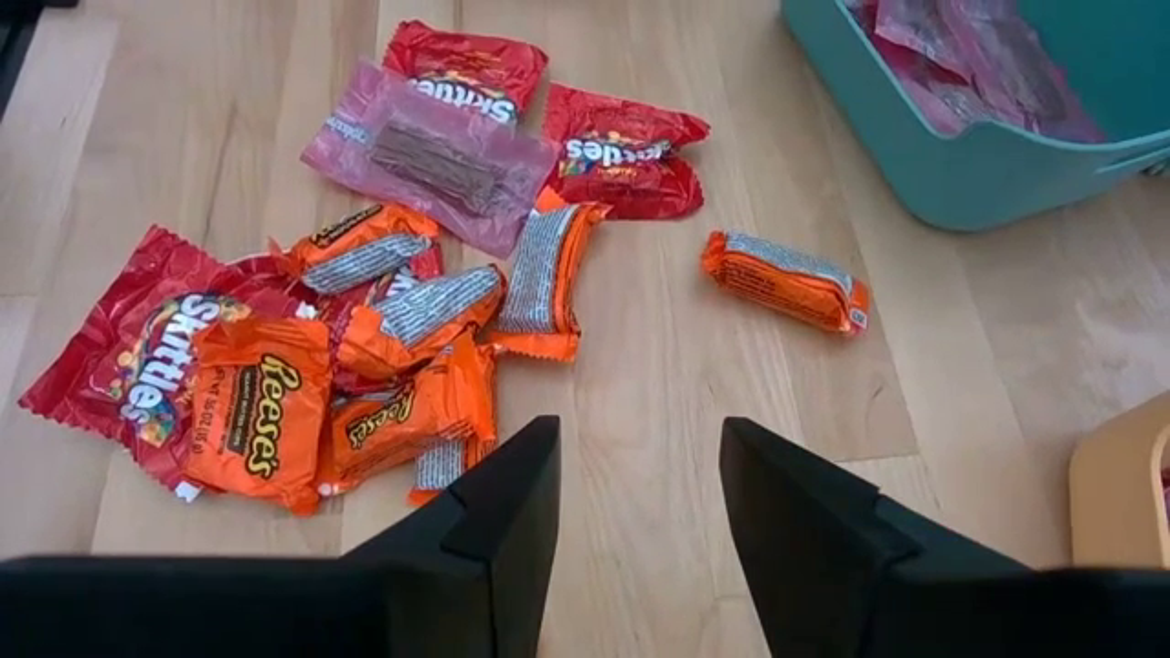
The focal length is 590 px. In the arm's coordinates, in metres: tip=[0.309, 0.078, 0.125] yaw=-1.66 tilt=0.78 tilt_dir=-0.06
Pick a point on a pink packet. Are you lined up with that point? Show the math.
Pink packet: at (421, 154)
Spot straight below the gripper: (624, 518)
Gap right in the image ~ -0.094 m
Gap up in the image ~ 0.166 m
Image right, in the arm's axes = (cos(yaw), sin(yaw)) = (cos(-1.66), sin(-1.66)) = (-0.089, -0.996)
Image up, in the arm's axes = (-sin(yaw), cos(yaw)) = (0.996, -0.089)
Move = gap right * image right + gap up * image up = -0.094 * (-0.089, -0.996) + 0.166 * (0.996, -0.089) = (0.174, 0.079) m
Target = tip + move = (0.309, 0.078) + (0.174, 0.079) = (0.483, 0.157) m
Length of the move = sqrt(0.174**2 + 0.079**2) = 0.191 m
Lined up (within 0.02 m)? 0.191 >= 0.02, so no
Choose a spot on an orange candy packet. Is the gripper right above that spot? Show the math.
Orange candy packet: at (432, 410)
Spot straight below the gripper: (624, 518)
Gap right in the image ~ -0.069 m
Gap up in the image ~ 0.034 m
Image right, in the arm's axes = (cos(yaw), sin(yaw)) = (cos(-1.66), sin(-1.66)) = (-0.089, -0.996)
Image up, in the arm's axes = (-sin(yaw), cos(yaw)) = (0.996, -0.089)
Move = gap right * image right + gap up * image up = -0.069 * (-0.089, -0.996) + 0.034 * (0.996, -0.089) = (0.040, 0.066) m
Target = tip + move = (0.309, 0.078) + (0.040, 0.066) = (0.349, 0.144) m
Length of the move = sqrt(0.040**2 + 0.066**2) = 0.077 m
Lined up (within 0.02 m)? 0.077 >= 0.02, so no
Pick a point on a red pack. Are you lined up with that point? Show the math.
Red pack: at (624, 170)
Spot straight below the gripper: (624, 518)
Gap right in the image ~ 0.003 m
Gap up in the image ~ 0.154 m
Image right, in the arm's axes = (cos(yaw), sin(yaw)) = (cos(-1.66), sin(-1.66)) = (-0.089, -0.996)
Image up, in the arm's axes = (-sin(yaw), cos(yaw)) = (0.996, -0.089)
Move = gap right * image right + gap up * image up = 0.003 * (-0.089, -0.996) + 0.154 * (0.996, -0.089) = (0.153, -0.017) m
Target = tip + move = (0.309, 0.078) + (0.153, -0.017) = (0.462, 0.061) m
Length of the move = sqrt(0.153**2 + (-0.017)**2) = 0.154 m
Lined up (within 0.02 m)? 0.154 >= 0.02, so no
